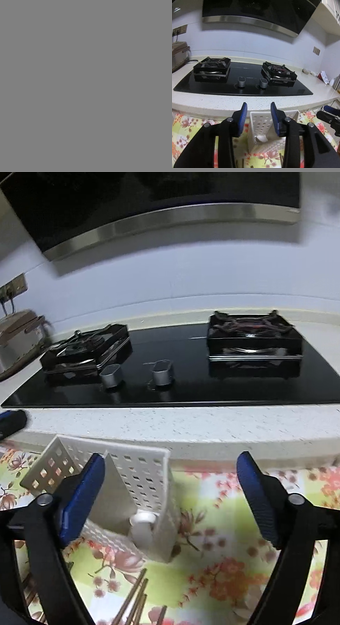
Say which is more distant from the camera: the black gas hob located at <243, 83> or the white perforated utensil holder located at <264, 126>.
the black gas hob
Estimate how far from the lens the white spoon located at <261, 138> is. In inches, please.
approx. 9.5 inches
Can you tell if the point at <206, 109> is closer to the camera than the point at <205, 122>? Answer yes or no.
yes
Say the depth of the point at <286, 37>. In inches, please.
approx. 27.8 inches
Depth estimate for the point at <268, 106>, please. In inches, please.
approx. 11.1 inches
